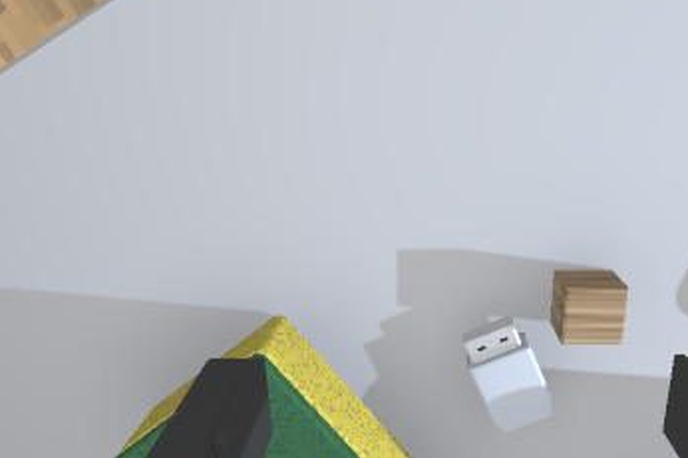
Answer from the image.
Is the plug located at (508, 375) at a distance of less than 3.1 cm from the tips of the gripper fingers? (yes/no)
No.
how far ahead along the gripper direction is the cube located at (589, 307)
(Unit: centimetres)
About 6.0 cm.
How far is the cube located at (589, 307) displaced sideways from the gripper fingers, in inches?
Right: 1.7 in.
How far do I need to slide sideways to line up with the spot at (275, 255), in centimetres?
Left: 5.8 cm.
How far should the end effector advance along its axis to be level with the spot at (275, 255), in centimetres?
About 8.0 cm.
